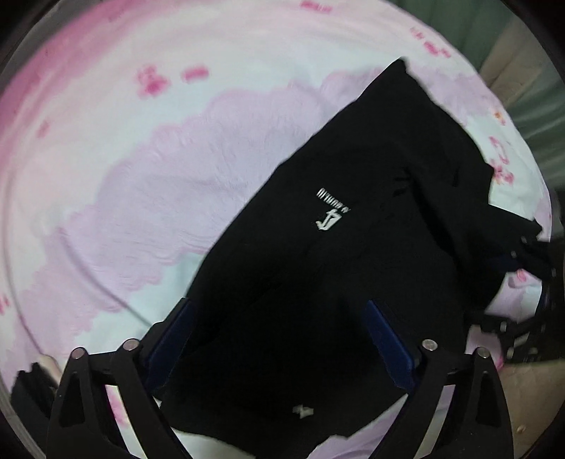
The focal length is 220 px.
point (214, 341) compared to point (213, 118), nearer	point (214, 341)
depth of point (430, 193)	17.4 centimetres
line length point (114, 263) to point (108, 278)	1.7 centimetres
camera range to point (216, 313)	15.3 centimetres
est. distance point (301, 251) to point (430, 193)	14.3 centimetres
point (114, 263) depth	16.0 centimetres
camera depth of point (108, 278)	15.8 centimetres
